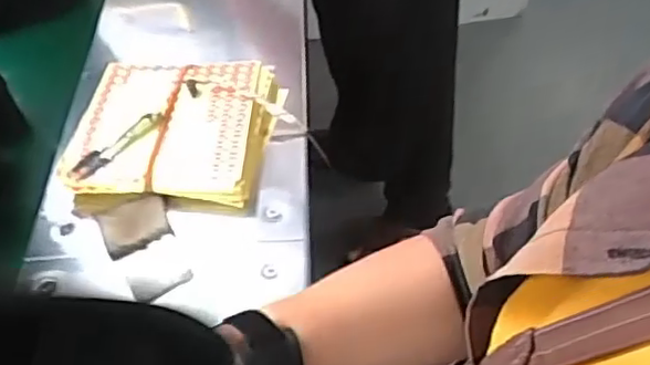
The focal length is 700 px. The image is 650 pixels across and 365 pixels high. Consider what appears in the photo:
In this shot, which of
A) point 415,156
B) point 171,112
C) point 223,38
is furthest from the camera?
point 223,38

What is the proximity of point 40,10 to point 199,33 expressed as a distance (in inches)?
40.40

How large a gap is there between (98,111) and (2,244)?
0.153 metres

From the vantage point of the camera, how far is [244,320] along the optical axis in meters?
0.413

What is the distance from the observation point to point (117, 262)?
58.6 centimetres

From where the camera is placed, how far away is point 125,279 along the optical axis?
0.576 m

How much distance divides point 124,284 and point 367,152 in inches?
32.09

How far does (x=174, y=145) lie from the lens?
2.101 ft

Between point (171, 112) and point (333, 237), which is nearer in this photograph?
point (171, 112)

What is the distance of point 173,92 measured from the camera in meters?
0.680

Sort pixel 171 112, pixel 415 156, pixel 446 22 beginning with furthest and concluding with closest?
pixel 415 156 → pixel 446 22 → pixel 171 112

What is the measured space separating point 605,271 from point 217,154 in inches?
16.24

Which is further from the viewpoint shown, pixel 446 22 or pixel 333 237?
pixel 333 237

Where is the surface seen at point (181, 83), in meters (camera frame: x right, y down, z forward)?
(-0.141, -0.097, 0.685)

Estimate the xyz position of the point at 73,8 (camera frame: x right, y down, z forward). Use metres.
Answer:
(-0.329, -0.228, 0.912)

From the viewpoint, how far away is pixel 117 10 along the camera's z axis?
1774 mm

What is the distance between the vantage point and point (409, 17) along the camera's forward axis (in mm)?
1161

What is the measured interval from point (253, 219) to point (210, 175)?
0.055m

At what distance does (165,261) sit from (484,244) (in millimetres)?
280

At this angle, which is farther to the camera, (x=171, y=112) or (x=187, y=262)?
(x=171, y=112)

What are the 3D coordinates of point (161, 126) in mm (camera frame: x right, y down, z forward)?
(-154, -53, 658)

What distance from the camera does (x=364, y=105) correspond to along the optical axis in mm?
1244

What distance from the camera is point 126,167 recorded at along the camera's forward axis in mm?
622
